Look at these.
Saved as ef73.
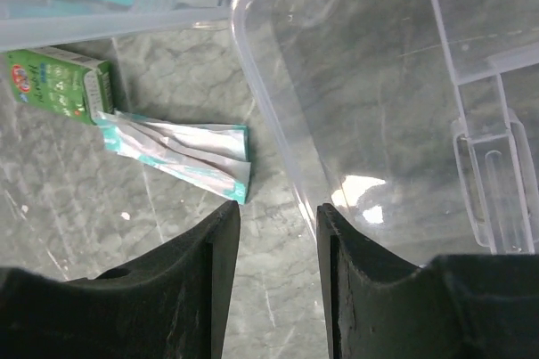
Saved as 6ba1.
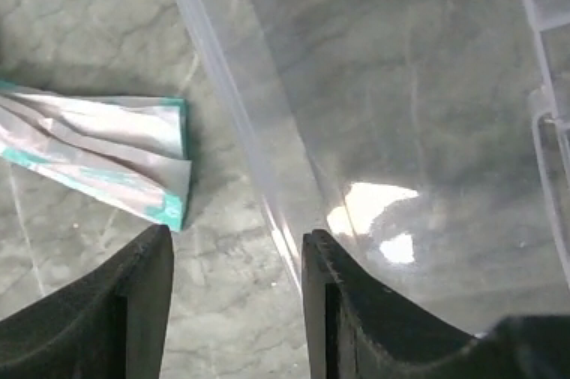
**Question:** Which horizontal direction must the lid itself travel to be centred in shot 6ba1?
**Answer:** left

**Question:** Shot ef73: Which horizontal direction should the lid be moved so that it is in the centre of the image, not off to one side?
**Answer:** left

